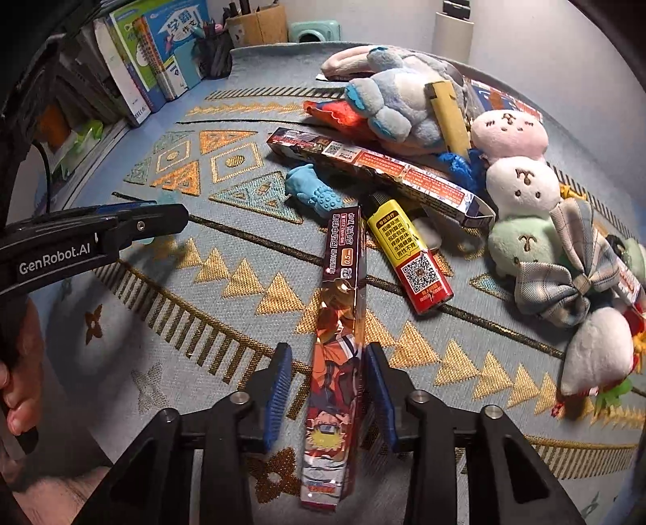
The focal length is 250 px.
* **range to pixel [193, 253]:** 161 millimeters
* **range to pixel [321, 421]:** 99 millimeters
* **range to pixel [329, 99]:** 216 millimeters
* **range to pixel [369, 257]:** 146 millimeters
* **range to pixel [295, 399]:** 120 millimeters
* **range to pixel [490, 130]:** 105 millimeters
